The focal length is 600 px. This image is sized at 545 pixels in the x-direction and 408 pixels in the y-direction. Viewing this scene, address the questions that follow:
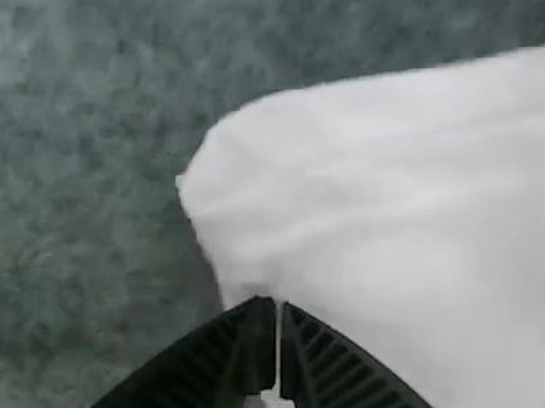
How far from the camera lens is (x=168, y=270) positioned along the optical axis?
5.56 inches

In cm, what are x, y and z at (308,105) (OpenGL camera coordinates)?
(0.7, 2.0, -12.0)

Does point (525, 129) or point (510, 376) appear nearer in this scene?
point (525, 129)

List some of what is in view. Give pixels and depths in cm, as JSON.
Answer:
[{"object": "white shirt", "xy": [478, 245], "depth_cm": 12.6}]

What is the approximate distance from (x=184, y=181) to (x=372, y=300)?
0.159 ft

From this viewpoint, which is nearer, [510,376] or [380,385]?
[380,385]

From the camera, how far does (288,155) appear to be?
0.395 ft

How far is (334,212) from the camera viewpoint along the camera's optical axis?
0.123 metres

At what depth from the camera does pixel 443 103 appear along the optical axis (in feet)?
0.381

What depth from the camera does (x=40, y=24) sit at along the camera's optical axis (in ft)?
0.396

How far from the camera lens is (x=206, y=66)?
122 millimetres

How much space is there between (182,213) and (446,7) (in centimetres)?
6.9

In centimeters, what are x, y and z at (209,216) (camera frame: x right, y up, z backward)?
(-1.3, -0.3, -13.0)

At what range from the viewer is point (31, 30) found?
12.1cm

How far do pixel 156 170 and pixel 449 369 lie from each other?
8.1 cm

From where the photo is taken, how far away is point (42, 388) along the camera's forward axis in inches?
6.20

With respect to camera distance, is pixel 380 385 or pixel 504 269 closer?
pixel 380 385

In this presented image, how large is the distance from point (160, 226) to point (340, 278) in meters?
0.042
